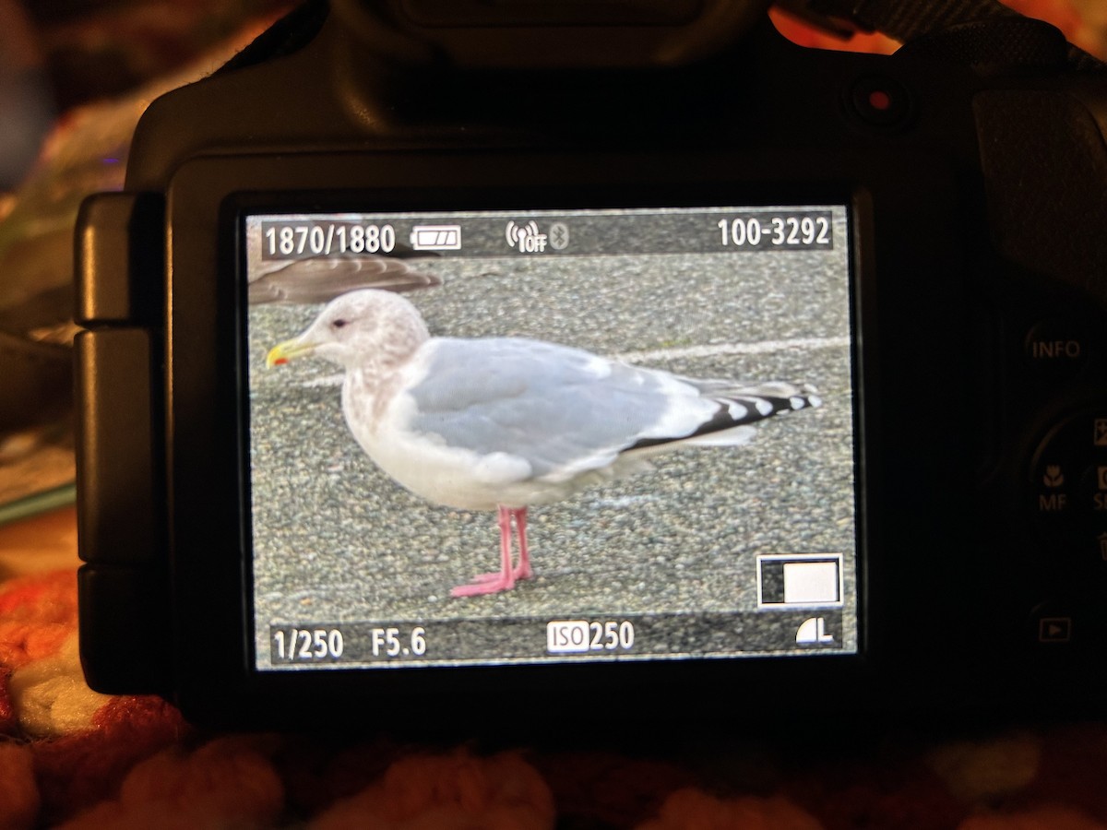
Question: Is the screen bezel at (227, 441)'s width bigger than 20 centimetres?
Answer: No

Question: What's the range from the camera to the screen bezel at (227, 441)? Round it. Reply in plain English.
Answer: In this image, the depth of the screen bezel at (227, 441) is roughly 15 centimetres.

